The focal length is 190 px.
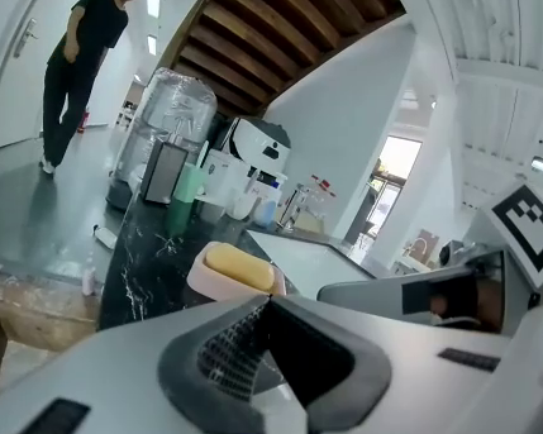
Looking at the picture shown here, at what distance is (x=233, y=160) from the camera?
3.617 ft

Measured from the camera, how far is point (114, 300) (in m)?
0.140

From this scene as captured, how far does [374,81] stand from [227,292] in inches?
69.34

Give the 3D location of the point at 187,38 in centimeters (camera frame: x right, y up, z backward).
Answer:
(-81.8, 173.7, -132.4)

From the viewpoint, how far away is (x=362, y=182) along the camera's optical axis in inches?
49.36

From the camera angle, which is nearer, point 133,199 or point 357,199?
point 133,199

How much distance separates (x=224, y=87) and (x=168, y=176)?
2.250 metres

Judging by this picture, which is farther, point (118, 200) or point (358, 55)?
point (358, 55)

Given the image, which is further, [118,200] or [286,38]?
[286,38]

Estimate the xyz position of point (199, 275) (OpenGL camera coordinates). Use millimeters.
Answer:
(-84, -69, -211)

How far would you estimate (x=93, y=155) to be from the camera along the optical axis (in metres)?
1.718

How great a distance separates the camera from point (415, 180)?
161.9 centimetres

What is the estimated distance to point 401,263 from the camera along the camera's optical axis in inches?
98.54

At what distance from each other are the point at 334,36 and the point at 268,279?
212.8 centimetres

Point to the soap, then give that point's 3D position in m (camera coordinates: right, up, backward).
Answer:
(234, 263), at (-0.046, -0.060, -0.237)

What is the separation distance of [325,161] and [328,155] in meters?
0.055

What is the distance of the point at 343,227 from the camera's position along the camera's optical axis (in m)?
1.371

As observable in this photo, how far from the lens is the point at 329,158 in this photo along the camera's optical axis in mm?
1423
